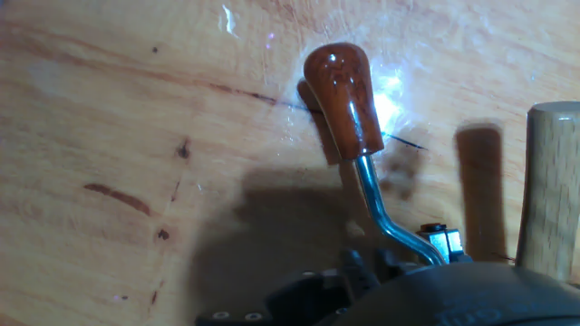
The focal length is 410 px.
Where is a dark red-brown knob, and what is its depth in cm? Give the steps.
Pixel: (337, 71)
Endpoints: (332, 44), (353, 158)
Size in the image = sqrt((353 - 332)^2 + (158 - 44)^2) = 116 px
True size ≈ 7.2 cm
Distance = focal length * true size / size in the image = 410 * 7.2 / 116 = 25.4 cm
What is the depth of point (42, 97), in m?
0.357
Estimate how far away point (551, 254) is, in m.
0.237
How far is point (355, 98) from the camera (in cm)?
25.6
